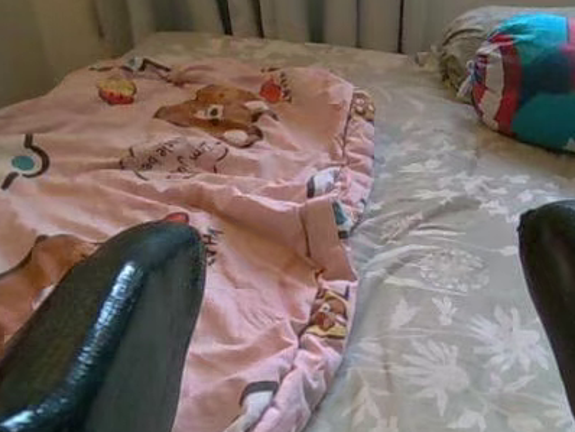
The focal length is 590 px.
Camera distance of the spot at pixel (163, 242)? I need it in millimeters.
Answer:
around 88 millimeters
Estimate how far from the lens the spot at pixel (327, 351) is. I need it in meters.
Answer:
around 0.542 meters
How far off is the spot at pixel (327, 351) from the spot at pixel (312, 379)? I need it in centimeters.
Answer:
around 4.2 centimeters
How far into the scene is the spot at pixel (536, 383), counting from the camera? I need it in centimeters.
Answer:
around 53.3 centimeters
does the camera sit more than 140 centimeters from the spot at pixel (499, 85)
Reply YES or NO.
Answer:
NO
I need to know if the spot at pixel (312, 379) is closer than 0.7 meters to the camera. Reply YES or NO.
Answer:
YES
